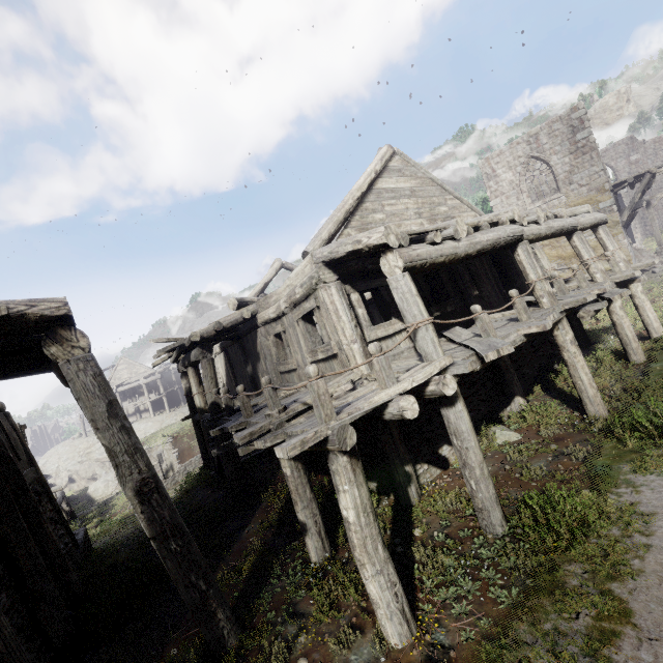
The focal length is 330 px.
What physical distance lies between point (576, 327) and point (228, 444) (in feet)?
47.7

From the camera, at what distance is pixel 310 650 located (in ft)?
14.5

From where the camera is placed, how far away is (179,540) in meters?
4.73

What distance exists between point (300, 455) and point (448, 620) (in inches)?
128

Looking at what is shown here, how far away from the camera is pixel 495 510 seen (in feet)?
17.7

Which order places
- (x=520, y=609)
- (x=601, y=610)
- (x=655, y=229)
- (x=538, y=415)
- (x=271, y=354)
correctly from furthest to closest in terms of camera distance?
1. (x=655, y=229)
2. (x=271, y=354)
3. (x=538, y=415)
4. (x=520, y=609)
5. (x=601, y=610)

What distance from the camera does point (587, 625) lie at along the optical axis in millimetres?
3480

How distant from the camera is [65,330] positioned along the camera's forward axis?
16.0 feet

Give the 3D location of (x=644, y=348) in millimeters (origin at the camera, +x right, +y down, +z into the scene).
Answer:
(10635, 580, 11250)

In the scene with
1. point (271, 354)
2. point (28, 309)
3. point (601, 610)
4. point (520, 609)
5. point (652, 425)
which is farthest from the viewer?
point (271, 354)

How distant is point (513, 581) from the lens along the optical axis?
445cm

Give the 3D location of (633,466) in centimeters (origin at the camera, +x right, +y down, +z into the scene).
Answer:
(519, 232, 570)

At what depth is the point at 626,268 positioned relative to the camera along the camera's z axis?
1198cm

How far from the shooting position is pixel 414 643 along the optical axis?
4.04m

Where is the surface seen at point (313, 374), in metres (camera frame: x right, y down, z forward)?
(-0.24, 0.58, 4.46)

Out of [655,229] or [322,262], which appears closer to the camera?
[322,262]

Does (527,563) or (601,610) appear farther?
(527,563)

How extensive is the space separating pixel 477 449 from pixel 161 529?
4.93 m

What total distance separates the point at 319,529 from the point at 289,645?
5.66 feet

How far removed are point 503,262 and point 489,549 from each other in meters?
10.3

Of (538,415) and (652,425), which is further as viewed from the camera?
(538,415)

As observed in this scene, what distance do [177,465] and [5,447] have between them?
59.9ft

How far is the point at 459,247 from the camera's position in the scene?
22.9 ft
